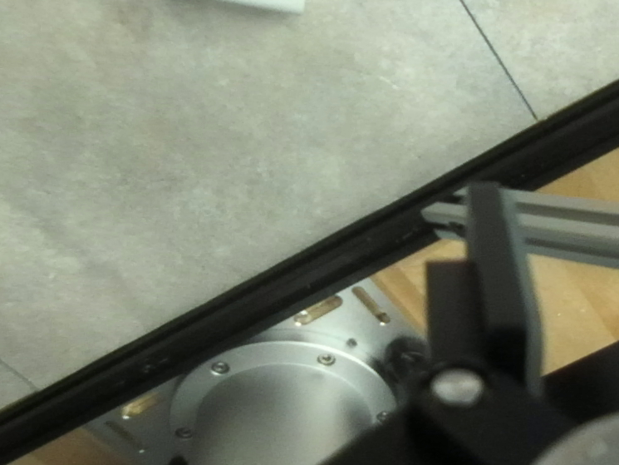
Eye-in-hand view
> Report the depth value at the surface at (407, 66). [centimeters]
38.2
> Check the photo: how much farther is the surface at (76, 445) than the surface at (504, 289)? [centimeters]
41.2
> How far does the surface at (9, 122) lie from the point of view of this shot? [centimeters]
40.9
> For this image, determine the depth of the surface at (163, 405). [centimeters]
50.3
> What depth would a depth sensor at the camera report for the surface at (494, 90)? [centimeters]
38.7
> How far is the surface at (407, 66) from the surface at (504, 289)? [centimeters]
27.8
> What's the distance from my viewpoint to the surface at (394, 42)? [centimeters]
37.5
